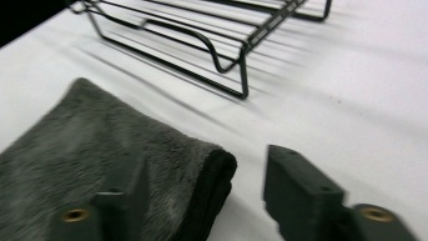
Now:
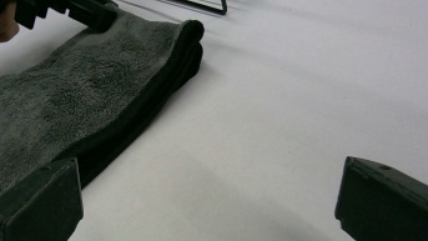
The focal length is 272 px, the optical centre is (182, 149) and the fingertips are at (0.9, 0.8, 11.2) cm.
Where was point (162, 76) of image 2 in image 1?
out of view
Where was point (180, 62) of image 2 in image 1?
[205, 219]
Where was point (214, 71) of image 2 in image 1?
[247, 211]
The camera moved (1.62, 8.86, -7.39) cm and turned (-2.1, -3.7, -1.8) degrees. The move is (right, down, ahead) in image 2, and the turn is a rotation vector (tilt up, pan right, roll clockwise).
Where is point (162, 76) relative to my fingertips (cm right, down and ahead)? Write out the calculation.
Same point in image 1: out of view, so can't triangulate
Depth by eye ~ 19.5 cm
Right of the camera = (x - centre x) * depth / focal length = (162 - 182) * 19.5 / 272 = -1.4 cm
Down from the camera = (y - centre y) * depth / focal length = (76 - 149) * 19.5 / 272 = -5.2 cm
Offset = (right, down, depth) - fingertips = (-1.4, -5.2, 19.5) - (0.9, 0.8, 11.2) = (-2.3, -6.0, 8.3) cm
Is that point where the fingertips would close? no
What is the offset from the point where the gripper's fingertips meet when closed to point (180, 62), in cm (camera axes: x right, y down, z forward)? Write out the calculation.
Same point in image 1: (205, 219)
Lens distortion: small
Without the rotation = (205, 219) rotated by (2.1, 3.7, 1.8) degrees = (220, 210)
Parallax in y = 210 - 62 = 148 px
Pixels from centre = 210 - 149 = 61 px
Depth = (focal length * move down - pixels from centre * move ahead) / parallax = (272 * 8.86 - 61 * (-7.39)) / 148 = (2409.92 - (-450.79)) / 148 = 2860.71 / 148 = 19.3 cm
Right of the camera = (x - centre x) * depth / focal length = (180 - 182) * 19.3 / 272 = -0.1 cm
Down from the camera = (y - centre y) * depth / focal length = (62 - 149) * 19.3 / 272 = -6.2 cm
Offset = (right, down, depth) - fingertips = (-0.1, -6.2, 19.3) - (0.9, 0.8, 11.2) = (-1.0, -7.0, 8.1) cm
Is that point where the fingertips would close? no
